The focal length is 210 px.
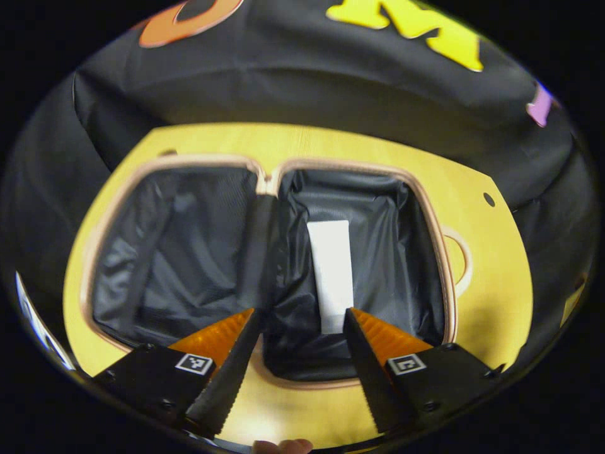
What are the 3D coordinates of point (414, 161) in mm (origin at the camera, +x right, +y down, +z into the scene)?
(271, -182, 404)

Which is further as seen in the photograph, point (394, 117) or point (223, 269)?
point (394, 117)

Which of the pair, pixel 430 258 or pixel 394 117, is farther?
pixel 394 117

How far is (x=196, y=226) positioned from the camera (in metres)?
0.221

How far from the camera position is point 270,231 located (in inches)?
7.62

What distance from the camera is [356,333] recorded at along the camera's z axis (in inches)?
4.27

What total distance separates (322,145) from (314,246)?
0.259m

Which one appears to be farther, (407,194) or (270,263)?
(407,194)

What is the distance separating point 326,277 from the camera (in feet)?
0.757

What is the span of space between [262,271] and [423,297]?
8.00 inches

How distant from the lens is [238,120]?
1.272ft

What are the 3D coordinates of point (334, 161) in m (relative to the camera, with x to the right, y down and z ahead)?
(0.045, -0.105, 0.264)

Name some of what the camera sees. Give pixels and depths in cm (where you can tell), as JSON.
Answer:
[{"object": "open suitcase", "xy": [440, 252], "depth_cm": 20.5}, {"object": "white tube", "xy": [331, 275]}]

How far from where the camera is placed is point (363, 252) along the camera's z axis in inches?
10.23

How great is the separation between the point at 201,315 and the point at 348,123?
0.476 meters

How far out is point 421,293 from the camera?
21.3 centimetres

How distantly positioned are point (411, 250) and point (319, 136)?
0.325 m

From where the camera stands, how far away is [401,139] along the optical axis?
40.5 cm
